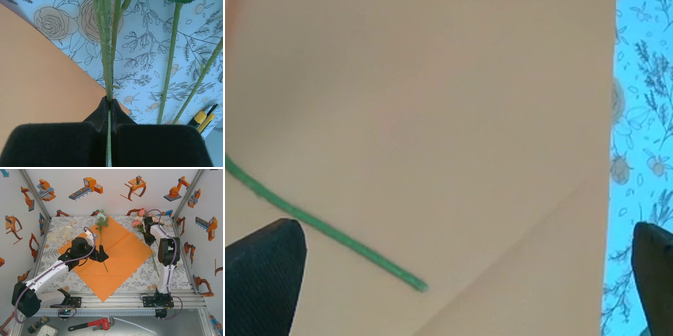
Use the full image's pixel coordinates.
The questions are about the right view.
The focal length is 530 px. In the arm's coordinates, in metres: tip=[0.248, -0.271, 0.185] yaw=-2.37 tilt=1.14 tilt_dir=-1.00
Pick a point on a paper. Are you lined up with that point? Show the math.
Paper: at (440, 42)
Going straight down, the gripper lands at: (343, 259)
Error right in the picture ≈ 0.054 m
Error up in the picture ≈ 0.144 m
Picture right, in the arm's axes = (cos(yaw), sin(yaw)) = (cos(-2.37), sin(-2.37)) = (-0.717, -0.697)
Picture up, in the arm's axes = (-sin(yaw), cos(yaw)) = (0.697, -0.717)
Move = error right · picture right + error up · picture up = 0.054 · (-0.717, -0.697) + 0.144 · (0.697, -0.717) = (0.062, -0.141) m
New position = tip + move = (0.248, -0.271) + (0.062, -0.141) = (0.310, -0.412) m
Length of the move = √(0.062² + (-0.141)²) = 0.154 m
Lined up (within 0.02 m)? 0.154 ≥ 0.02, so no
